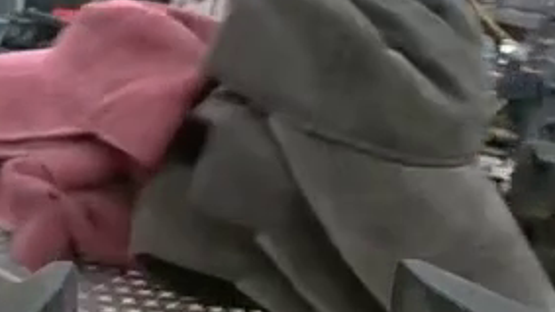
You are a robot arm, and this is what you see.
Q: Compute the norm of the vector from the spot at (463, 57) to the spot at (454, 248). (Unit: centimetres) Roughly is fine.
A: 9 centimetres
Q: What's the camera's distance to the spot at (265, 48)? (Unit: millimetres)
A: 260 millimetres
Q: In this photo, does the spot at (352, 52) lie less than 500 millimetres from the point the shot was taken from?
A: Yes
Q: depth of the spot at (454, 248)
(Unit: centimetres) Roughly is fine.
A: 28 centimetres
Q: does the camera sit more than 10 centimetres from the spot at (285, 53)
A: Yes
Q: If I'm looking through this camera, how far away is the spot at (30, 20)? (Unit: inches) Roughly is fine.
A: 192 inches
